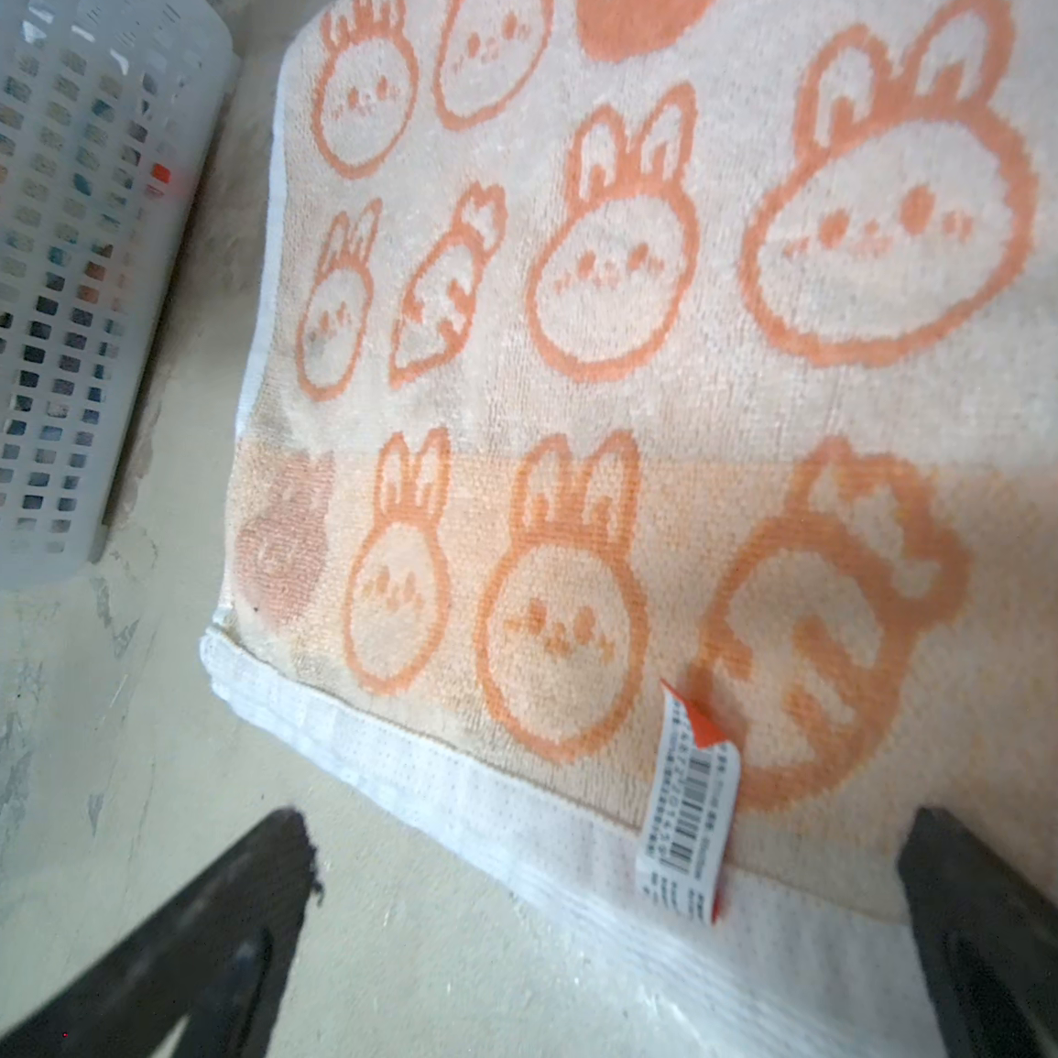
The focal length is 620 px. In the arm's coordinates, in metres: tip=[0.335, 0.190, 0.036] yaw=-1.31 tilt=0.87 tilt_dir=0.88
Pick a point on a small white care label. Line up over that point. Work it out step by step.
Small white care label: pixel (689, 815)
Where the gripper would land: (690, 809)
Offset right in the image ≈ 0.000 m
Offset up in the image ≈ -0.001 m
Image right, in the arm's axes = (cos(yaw), sin(yaw)) = (cos(-1.31), sin(-1.31)) = (0.258, -0.966)
Image up, in the arm's axes = (-sin(yaw), cos(yaw)) = (0.966, 0.258)
Move = offset right × image right + offset up × image up = 0.000 × (0.258, -0.966) + (-0.001) × (0.966, 0.258) = (-0.001, 0.000) m
Target = tip + move = (0.335, 0.190) + (-0.001, 0.000) = (0.334, 0.190) m
Length of the move = √((-0.001)² + 0.000²) = 0.001 m
Lined up before the move (within 0.02 m)? 0.001 < 0.02, so yes
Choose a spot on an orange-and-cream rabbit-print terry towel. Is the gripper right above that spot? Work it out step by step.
Orange-and-cream rabbit-print terry towel: pixel (707, 350)
Where the gripper would land: (690, 809)
Offset right in the image ≈ 0.008 m
Offset up in the image ≈ 0.085 m
Image right, in the arm's axes = (cos(yaw), sin(yaw)) = (cos(-1.31), sin(-1.31)) = (0.258, -0.966)
Image up, in the arm's axes = (-sin(yaw), cos(yaw)) = (0.966, 0.258)
Move = offset right × image right + offset up × image up = 0.008 × (0.258, -0.966) + 0.085 × (0.966, 0.258) = (0.084, 0.014) m
Target = tip + move = (0.335, 0.190) + (0.084, 0.014) = (0.419, 0.204) m
Length of the move = √(0.084² + 0.014²) = 0.085 m
Lined up (within 0.02 m)? 0.085 ≥ 0.02, so no
